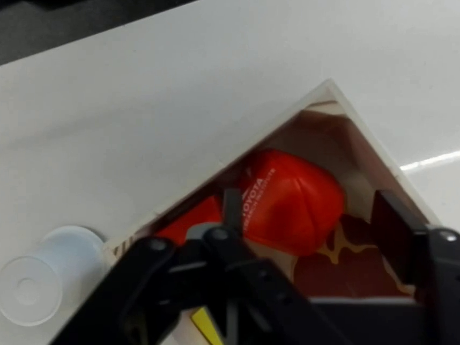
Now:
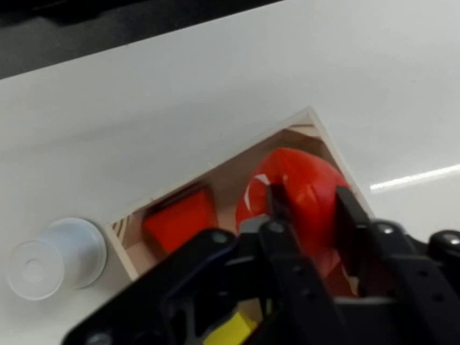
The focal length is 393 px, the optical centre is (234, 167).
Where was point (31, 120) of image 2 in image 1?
[18, 116]
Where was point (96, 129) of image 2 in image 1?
[93, 123]
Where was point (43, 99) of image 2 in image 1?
[31, 92]
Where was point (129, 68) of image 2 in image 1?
[127, 53]
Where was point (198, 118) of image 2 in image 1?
[209, 106]
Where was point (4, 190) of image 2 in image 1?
out of view
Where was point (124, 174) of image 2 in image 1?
[126, 173]
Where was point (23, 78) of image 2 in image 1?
[6, 69]
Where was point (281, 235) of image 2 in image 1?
on the gripper
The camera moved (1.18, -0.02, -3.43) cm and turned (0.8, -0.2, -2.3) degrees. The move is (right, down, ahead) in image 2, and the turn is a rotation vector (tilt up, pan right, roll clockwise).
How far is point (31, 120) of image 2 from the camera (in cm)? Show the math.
Match in image 1: (18, 116)
Lens distortion: small
Without the rotation = (18, 116) rotated by (-0.8, 0.2, 2.3) degrees = (22, 113)
Parallax in x = 22 - 31 = -9 px, too small to triangulate
Estimated depth ≈ 28.7 cm
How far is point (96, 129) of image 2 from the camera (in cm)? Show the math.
Match in image 1: (93, 123)
Lens distortion: small
Without the rotation = (93, 123) rotated by (-0.8, 0.2, 2.3) degrees = (97, 123)
Parallax in y = 123 - 129 = -6 px, too small to triangulate
Estimated depth ≈ 28.2 cm
